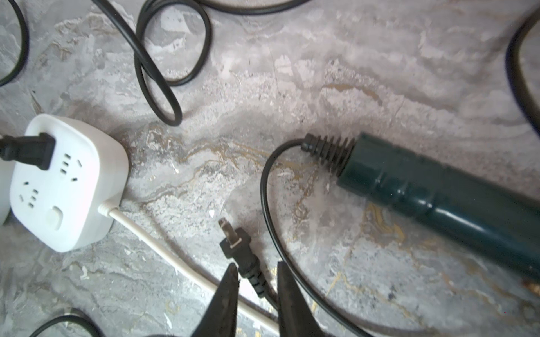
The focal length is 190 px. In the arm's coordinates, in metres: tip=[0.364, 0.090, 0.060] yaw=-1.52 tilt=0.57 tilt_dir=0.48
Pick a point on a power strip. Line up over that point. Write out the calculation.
Power strip: pixel (57, 197)
Where the gripper would land: (276, 243)
Gap right in the picture ≈ -0.185 m
Gap up in the picture ≈ 0.027 m
Picture right, in the arm's axes = (cos(yaw), sin(yaw)) = (cos(-1.52), sin(-1.52)) = (0.051, -0.999)
Picture up, in the arm's axes = (-sin(yaw), cos(yaw)) = (0.999, 0.051)
Move = gap right × picture right + gap up × picture up = -0.185 × (0.051, -0.999) + 0.027 × (0.999, 0.051) = (0.018, 0.186) m
Target = tip + move = (0.364, 0.090) + (0.018, 0.186) = (0.382, 0.276) m
Distance to move = √(0.018² + 0.186²) = 0.187 m
Lined up before moving (within 0.02 m)? 0.187 ≥ 0.02, so no
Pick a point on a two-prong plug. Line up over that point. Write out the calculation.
Two-prong plug: pixel (240, 255)
Where the gripper would land: (276, 243)
Gap right in the picture ≈ -0.022 m
Gap up in the picture ≈ -0.006 m
Picture right, in the arm's axes = (cos(yaw), sin(yaw)) = (cos(-1.52), sin(-1.52)) = (0.051, -0.999)
Picture up, in the arm's axes = (-sin(yaw), cos(yaw)) = (0.999, 0.051)
Move = gap right × picture right + gap up × picture up = -0.022 × (0.051, -0.999) + (-0.006) × (0.999, 0.051) = (-0.007, 0.022) m
Target = tip + move = (0.364, 0.090) + (-0.007, 0.022) = (0.357, 0.112) m
Distance to move = √((-0.007)² + 0.022²) = 0.023 m
Lined up before moving (within 0.02 m)? 0.023 ≥ 0.02, so no
